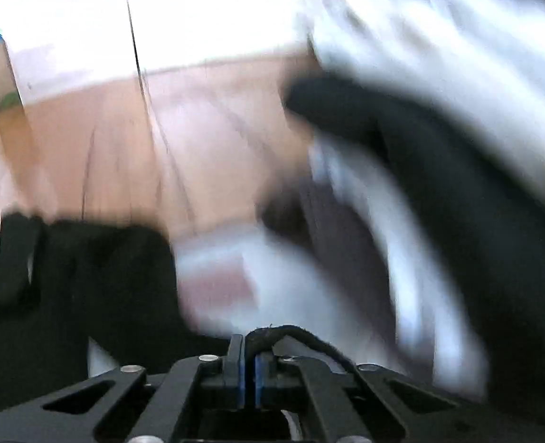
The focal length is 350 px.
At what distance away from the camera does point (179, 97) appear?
2.683 feet

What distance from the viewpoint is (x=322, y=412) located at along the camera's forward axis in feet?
0.210

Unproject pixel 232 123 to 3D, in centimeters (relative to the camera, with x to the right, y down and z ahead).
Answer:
(-7.2, -18.6, 65.1)

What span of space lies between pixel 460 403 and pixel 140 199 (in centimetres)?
43.9

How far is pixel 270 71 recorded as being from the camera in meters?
1.044

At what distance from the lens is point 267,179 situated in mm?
477

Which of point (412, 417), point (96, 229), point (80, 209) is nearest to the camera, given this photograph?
point (412, 417)

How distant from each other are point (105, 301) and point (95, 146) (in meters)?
0.453

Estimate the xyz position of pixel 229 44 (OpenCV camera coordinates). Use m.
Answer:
(-0.145, -0.648, 1.171)

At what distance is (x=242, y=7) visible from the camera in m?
1.103

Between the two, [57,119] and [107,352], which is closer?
[107,352]

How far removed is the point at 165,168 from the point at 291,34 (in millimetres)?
989

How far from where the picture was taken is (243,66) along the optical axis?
1.109m

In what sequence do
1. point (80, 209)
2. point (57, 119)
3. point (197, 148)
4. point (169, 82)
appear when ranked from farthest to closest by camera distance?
point (169, 82), point (57, 119), point (197, 148), point (80, 209)

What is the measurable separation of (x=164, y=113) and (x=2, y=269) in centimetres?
51.4

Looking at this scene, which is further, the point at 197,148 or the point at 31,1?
the point at 31,1

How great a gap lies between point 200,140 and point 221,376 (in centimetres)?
54.3

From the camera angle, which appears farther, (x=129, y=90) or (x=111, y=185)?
(x=129, y=90)

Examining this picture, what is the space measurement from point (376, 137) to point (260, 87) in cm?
76.0

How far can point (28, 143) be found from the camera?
2.171 ft

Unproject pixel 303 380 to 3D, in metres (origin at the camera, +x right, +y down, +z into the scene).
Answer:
(0.008, 0.040, 0.083)

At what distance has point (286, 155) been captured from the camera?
1.774 ft

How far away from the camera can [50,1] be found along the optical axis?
830 millimetres
